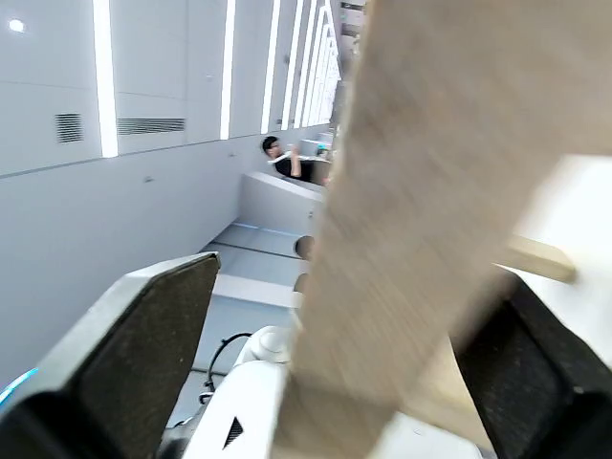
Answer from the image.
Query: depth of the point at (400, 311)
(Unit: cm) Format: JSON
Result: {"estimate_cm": 6.5}
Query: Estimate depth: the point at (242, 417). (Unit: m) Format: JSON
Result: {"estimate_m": 0.286}
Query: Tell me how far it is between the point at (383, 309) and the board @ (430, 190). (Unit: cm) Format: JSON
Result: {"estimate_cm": 2.8}
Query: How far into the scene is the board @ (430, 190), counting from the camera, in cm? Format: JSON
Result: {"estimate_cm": 5.7}
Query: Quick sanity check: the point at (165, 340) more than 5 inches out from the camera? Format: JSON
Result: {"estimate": false}
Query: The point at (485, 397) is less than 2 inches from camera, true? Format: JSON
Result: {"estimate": false}
